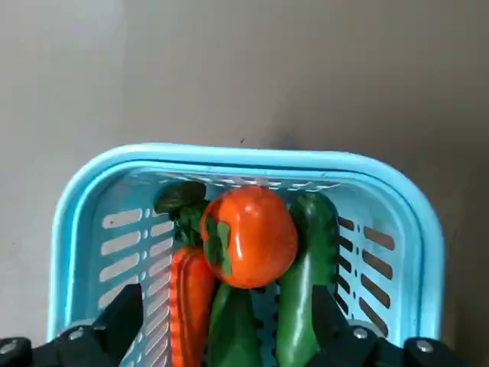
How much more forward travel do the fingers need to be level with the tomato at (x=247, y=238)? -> The tomato at (x=247, y=238): 0.064 m.
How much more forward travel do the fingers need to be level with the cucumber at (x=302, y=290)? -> The cucumber at (x=302, y=290): 0.096 m.
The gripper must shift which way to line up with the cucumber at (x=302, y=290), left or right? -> Right, no doubt.
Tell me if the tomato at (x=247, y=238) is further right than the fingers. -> yes
